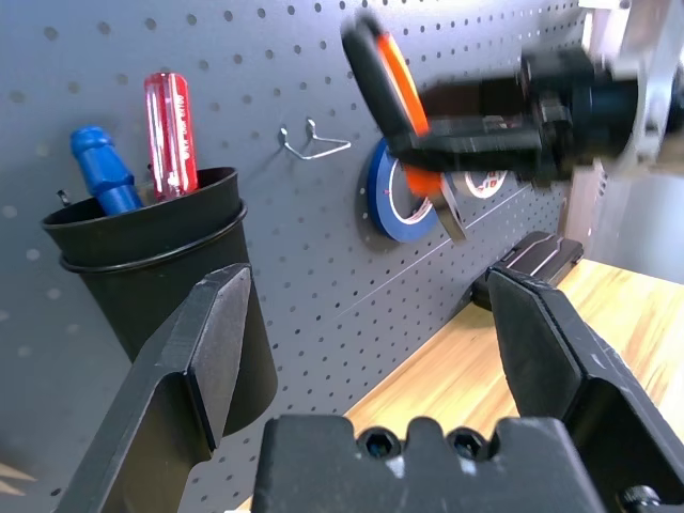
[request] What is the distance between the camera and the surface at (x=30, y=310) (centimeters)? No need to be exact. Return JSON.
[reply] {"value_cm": 23}
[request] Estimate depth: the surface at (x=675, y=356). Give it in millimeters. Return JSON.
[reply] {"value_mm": 468}
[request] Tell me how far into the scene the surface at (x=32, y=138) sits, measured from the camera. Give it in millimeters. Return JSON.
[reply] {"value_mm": 207}
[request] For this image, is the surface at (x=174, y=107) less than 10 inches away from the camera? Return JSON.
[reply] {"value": true}
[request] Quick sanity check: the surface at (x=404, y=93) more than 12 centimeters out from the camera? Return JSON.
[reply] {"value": true}
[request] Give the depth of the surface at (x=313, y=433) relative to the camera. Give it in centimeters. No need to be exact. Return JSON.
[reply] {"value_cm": 6}
